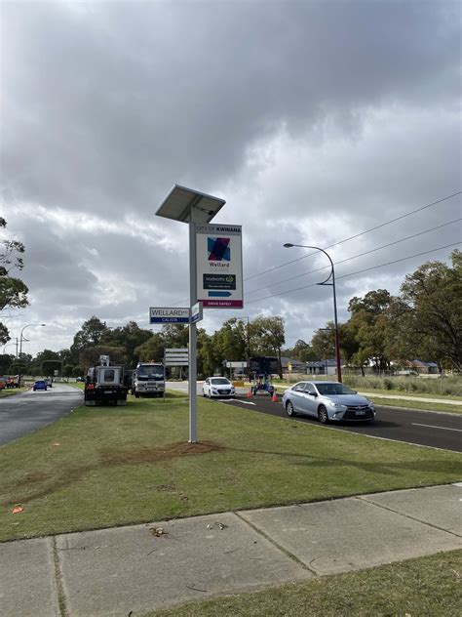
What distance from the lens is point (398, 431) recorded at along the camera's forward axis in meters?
13.9

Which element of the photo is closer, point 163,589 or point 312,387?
point 163,589

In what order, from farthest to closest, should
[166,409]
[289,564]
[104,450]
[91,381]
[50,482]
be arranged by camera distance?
[91,381] → [166,409] → [104,450] → [50,482] → [289,564]

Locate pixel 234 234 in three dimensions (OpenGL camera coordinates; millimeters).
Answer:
(72, 1549, -10414)

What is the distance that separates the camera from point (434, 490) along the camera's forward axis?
6355 mm

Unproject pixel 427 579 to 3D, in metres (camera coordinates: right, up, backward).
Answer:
(1.45, -1.99, -3.65)

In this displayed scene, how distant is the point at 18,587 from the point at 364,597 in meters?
2.52

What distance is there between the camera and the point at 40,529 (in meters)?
4.93

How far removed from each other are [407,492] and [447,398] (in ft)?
79.5

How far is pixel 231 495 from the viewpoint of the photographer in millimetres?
6043

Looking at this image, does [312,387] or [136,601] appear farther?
[312,387]

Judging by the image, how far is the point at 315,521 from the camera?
5.09 m

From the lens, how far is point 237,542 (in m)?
4.52

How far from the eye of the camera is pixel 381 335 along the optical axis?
7106cm

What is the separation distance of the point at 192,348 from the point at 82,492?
4219mm

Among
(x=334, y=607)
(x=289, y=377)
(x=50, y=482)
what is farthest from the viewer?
(x=289, y=377)

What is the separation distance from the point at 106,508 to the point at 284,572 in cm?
249

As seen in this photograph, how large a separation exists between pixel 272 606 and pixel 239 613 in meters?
0.24

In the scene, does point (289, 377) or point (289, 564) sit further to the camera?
point (289, 377)

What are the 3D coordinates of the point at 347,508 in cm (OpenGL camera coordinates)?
(131, -224, -556)

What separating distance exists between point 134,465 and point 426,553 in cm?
502

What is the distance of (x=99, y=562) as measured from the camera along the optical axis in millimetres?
4109

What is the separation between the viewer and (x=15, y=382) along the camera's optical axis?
73.8 metres
